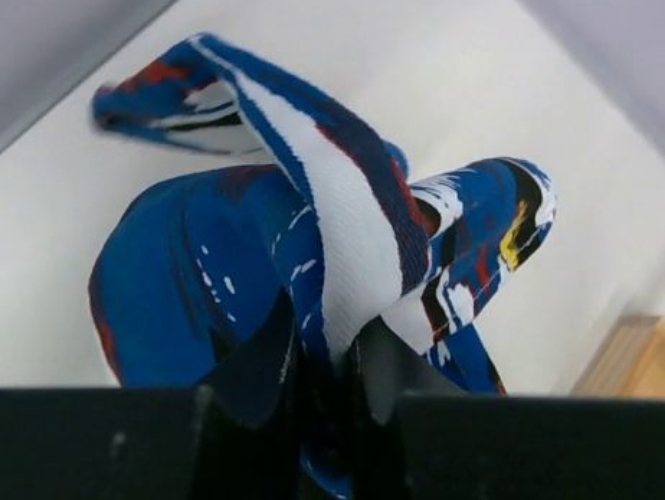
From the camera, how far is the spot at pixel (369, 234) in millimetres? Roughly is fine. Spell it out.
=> One hundred twenty-two millimetres
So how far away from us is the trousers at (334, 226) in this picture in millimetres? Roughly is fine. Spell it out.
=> One hundred nineteen millimetres
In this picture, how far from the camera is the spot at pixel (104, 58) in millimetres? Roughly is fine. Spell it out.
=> Four hundred seventy-six millimetres
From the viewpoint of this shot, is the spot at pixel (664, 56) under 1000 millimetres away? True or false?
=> True
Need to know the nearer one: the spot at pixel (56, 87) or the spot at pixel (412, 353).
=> The spot at pixel (412, 353)
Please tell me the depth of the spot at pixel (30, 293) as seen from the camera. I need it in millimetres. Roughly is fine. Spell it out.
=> Four hundred forty-six millimetres
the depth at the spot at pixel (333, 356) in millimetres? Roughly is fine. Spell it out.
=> One hundred eleven millimetres
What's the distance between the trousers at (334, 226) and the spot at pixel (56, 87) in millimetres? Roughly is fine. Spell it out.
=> Four hundred thirty-nine millimetres
